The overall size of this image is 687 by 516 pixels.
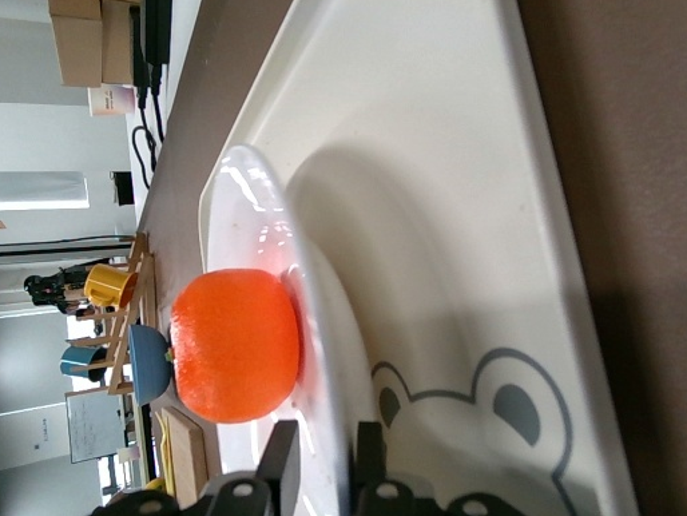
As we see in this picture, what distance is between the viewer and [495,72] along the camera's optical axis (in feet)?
0.43

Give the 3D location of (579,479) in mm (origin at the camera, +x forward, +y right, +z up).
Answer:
(115, 54, -51)

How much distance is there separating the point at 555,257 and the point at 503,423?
5.1 centimetres

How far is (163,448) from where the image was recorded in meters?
0.84

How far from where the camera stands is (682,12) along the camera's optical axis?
0.298 feet

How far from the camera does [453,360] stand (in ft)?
0.51

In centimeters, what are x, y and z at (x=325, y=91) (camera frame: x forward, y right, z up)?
(22.5, -0.8, 7.2)

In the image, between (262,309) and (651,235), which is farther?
(262,309)

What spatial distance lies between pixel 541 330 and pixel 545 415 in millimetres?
21

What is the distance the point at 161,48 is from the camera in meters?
0.65

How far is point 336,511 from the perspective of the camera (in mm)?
129

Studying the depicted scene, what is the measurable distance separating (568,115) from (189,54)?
0.47m

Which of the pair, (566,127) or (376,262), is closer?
(566,127)

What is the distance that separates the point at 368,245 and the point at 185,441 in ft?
1.82

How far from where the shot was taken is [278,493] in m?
0.13

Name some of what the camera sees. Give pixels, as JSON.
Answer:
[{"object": "plate", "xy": [333, 250]}]

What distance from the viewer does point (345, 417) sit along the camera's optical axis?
14.1cm

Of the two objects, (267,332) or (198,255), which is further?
(198,255)
